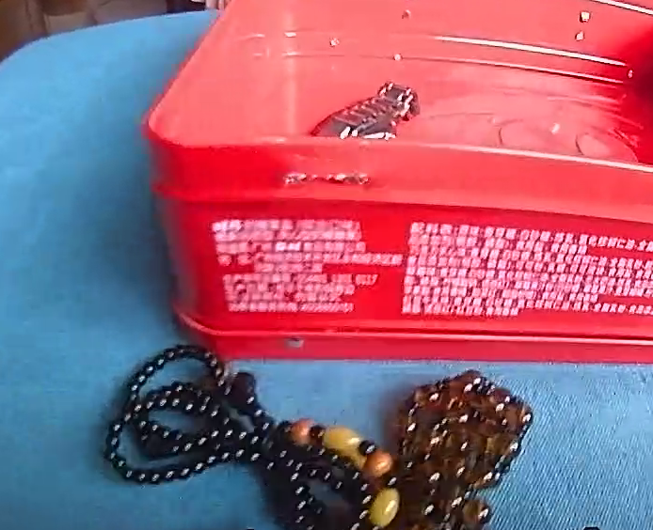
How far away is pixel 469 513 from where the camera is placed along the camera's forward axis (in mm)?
109

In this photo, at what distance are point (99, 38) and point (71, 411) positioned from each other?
12.83 inches

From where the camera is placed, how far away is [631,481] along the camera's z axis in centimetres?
12.5

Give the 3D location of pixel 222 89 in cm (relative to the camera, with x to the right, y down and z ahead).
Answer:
(-3.4, -5.7, 18.0)

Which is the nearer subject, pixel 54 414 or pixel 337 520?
pixel 337 520

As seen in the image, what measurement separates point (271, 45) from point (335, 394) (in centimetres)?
19.7

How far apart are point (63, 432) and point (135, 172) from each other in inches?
4.93

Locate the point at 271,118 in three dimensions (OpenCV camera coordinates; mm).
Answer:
(-26, -68, 260)

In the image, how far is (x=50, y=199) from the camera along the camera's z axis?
0.741ft

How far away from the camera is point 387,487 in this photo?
0.375ft

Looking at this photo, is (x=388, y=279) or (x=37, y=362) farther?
(x=37, y=362)

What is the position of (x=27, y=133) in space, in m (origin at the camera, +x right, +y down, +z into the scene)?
(-0.160, -0.077, 0.276)

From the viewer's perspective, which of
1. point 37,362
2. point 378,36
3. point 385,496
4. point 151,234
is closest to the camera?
point 385,496

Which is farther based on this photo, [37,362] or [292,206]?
[37,362]

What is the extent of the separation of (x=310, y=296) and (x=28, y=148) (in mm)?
205

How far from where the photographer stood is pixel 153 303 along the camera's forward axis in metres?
0.176

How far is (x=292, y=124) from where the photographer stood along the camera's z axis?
0.262 metres

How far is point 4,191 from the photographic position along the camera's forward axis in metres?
0.236

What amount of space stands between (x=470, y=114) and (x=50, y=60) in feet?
0.947

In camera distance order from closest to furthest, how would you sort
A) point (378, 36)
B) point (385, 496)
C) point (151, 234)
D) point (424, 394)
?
point (385, 496) → point (424, 394) → point (151, 234) → point (378, 36)

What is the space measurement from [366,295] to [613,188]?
6.4cm

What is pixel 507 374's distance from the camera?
0.499 ft

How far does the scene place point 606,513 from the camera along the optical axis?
0.119 meters
